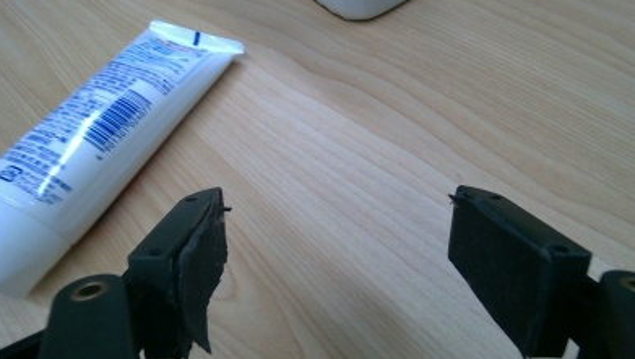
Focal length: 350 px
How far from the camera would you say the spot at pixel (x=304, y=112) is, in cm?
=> Approx. 18.1 cm
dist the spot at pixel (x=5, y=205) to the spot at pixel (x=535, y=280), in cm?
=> Approx. 15.9 cm
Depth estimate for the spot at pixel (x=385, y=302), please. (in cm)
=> Approx. 13.5 cm
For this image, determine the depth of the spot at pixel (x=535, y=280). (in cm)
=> Approx. 6.8 cm
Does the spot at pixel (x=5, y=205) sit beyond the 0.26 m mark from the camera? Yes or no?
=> No
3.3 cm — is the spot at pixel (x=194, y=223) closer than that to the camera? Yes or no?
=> No
